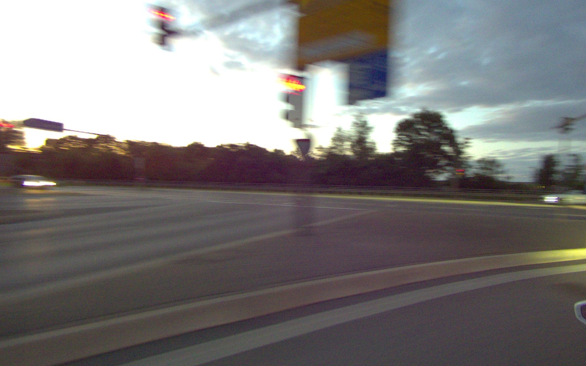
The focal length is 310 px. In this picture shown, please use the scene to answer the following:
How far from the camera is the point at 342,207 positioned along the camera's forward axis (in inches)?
701

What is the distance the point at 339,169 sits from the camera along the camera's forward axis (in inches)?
1786

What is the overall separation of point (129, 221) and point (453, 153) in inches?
1586

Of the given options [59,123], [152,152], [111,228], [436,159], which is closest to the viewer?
[111,228]

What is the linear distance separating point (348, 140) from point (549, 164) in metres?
27.2

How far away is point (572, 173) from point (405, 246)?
5007cm

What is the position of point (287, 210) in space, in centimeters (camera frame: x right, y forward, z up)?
(-28, 1545, -131)

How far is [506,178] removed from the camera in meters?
47.2

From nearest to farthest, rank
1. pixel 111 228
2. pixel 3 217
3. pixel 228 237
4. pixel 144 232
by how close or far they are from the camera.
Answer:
pixel 228 237
pixel 144 232
pixel 111 228
pixel 3 217

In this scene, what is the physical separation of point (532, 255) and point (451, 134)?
37.1 m

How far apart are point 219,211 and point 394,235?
9.30m

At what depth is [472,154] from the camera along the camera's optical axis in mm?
47423

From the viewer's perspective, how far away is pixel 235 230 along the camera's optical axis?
8915 millimetres

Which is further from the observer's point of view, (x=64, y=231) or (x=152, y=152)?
(x=152, y=152)

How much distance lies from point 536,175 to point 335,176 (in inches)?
1090

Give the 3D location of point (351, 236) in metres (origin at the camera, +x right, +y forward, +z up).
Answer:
(1.37, 7.17, -1.20)

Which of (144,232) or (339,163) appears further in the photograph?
(339,163)

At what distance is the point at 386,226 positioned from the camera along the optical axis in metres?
8.87

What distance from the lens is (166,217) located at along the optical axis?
39.5ft

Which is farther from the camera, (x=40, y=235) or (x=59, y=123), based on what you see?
(x=59, y=123)

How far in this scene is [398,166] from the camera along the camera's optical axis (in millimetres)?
41758

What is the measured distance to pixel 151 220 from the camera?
11131mm

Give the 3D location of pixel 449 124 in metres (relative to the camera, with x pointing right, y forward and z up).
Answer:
(21.32, 41.90, 7.66)
